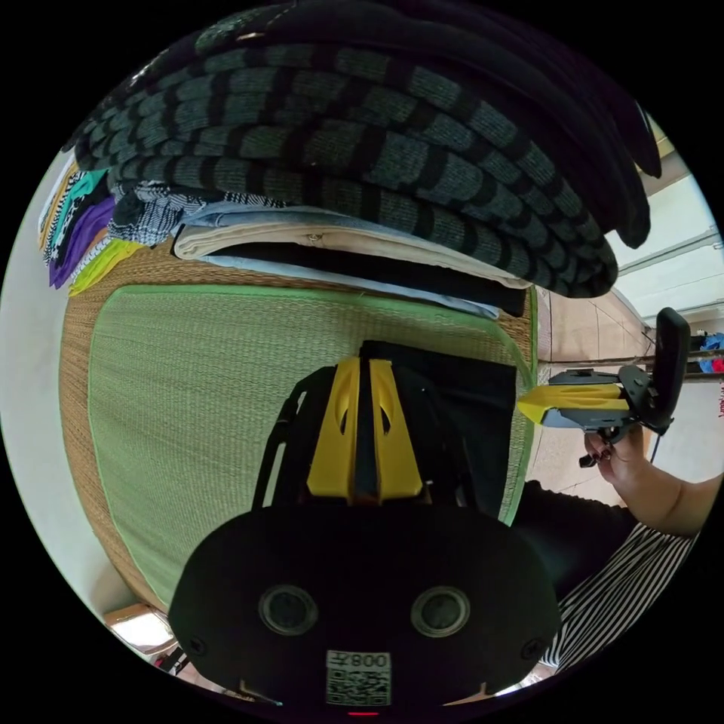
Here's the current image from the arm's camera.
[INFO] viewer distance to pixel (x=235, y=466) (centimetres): 16
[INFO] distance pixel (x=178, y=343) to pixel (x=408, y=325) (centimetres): 22
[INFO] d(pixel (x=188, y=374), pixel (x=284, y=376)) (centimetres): 10
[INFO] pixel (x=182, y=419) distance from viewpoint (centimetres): 16
